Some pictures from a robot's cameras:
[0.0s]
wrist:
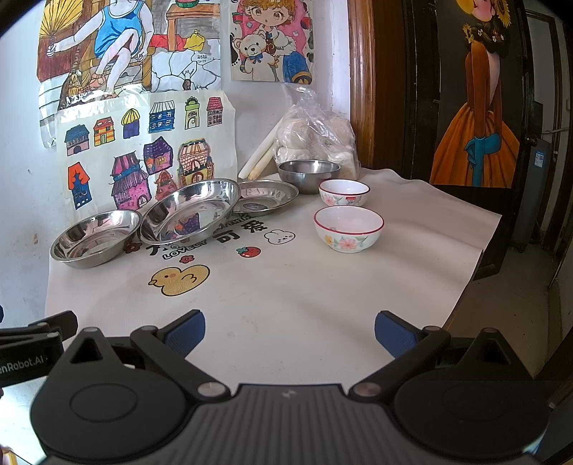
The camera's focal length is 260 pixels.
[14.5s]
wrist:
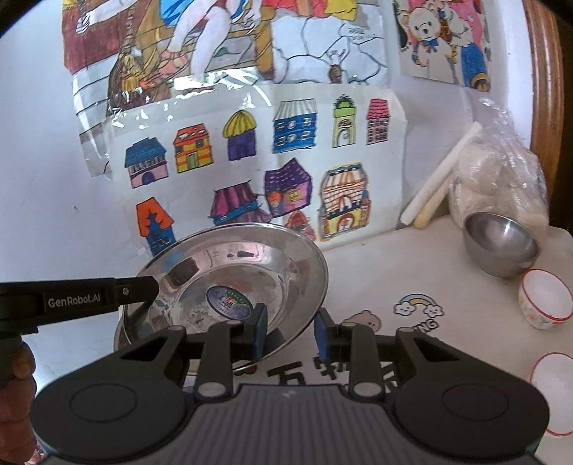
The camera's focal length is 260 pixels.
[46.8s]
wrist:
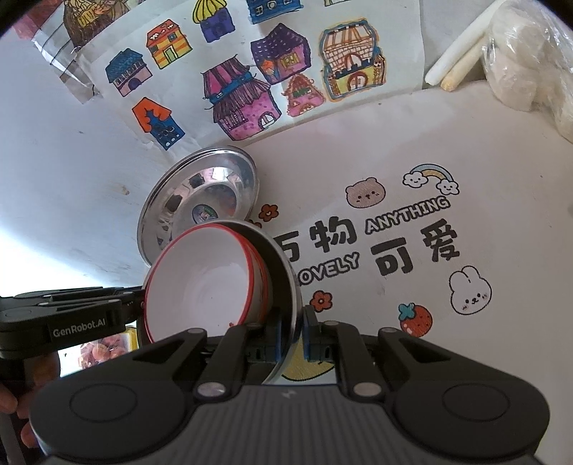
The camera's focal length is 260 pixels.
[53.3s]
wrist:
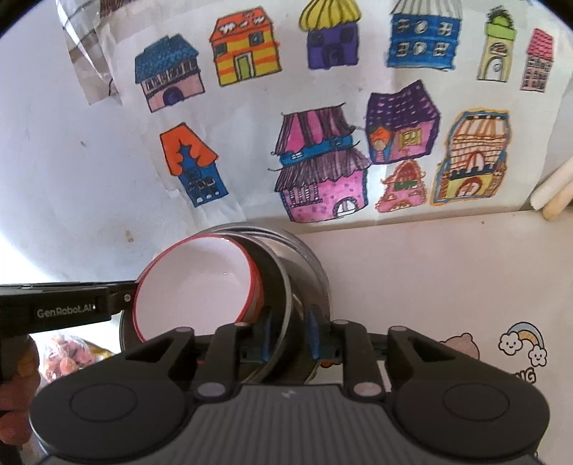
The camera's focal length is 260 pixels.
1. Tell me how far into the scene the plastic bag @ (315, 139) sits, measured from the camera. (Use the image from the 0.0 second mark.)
55.4 centimetres.
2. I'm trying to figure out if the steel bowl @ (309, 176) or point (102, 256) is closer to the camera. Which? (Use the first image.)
Point (102, 256).
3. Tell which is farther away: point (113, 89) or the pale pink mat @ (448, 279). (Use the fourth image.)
The pale pink mat @ (448, 279).
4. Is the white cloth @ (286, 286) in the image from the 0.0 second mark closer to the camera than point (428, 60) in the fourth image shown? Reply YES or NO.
NO.
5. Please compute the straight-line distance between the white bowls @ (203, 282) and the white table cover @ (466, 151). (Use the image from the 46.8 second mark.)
28.9 centimetres.
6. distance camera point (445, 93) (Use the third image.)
26.7 centimetres.
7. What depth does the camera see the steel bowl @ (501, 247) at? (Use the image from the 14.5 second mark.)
29.5 centimetres.
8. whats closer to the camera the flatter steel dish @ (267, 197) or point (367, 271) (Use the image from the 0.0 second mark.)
Point (367, 271).
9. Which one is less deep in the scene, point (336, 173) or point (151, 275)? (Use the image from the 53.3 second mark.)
Point (151, 275).
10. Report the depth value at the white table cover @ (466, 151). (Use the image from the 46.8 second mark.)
23.1 centimetres.
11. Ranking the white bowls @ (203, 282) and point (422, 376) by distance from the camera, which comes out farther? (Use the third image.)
The white bowls @ (203, 282).
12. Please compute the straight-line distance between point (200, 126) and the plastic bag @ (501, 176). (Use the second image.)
41.5 centimetres.
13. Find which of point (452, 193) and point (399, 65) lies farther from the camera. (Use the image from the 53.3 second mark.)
Point (452, 193).
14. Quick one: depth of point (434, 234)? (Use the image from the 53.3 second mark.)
22.6 centimetres.
